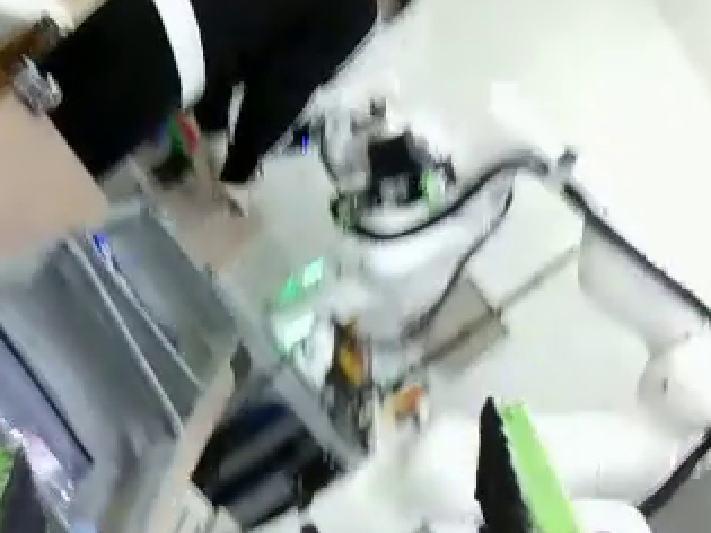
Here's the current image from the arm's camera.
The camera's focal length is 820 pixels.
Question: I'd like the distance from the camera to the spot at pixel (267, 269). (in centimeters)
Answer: ~262.3 centimeters

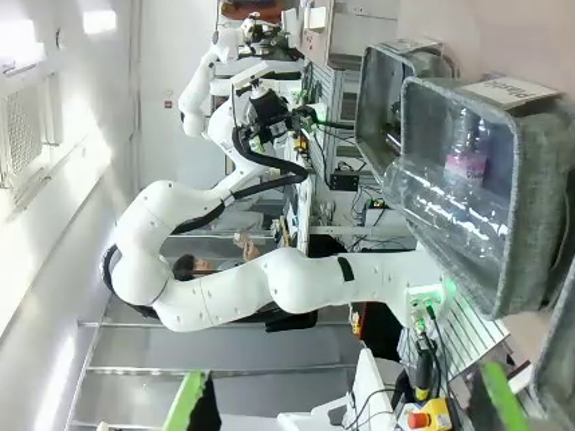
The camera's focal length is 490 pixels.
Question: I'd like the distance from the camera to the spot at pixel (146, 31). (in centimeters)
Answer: ~549.8 centimeters

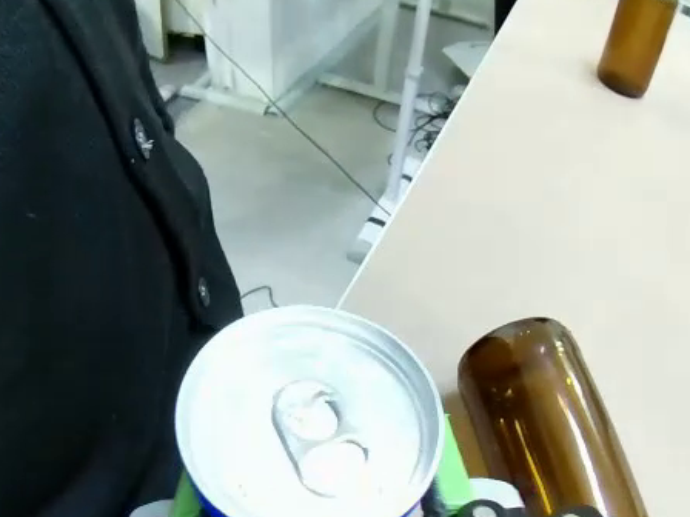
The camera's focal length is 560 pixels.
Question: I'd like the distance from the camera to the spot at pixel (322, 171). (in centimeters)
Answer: ~176.7 centimeters

